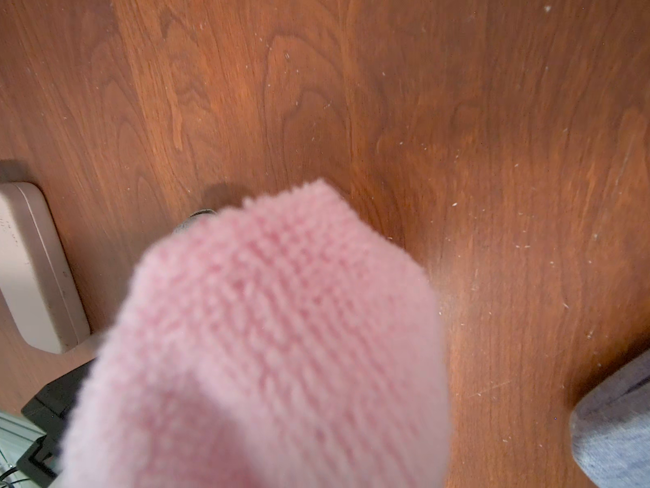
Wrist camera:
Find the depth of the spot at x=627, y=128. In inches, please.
Roughly 4.7 in.
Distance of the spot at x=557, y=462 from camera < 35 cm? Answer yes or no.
Yes.
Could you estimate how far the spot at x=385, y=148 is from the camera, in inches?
Roughly 5.9 in.
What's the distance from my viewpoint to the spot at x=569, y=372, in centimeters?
Roughly 15.9 cm.
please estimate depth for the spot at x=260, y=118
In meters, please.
Roughly 0.165 m.
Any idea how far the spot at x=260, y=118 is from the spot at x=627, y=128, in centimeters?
Roughly 17.6 cm.
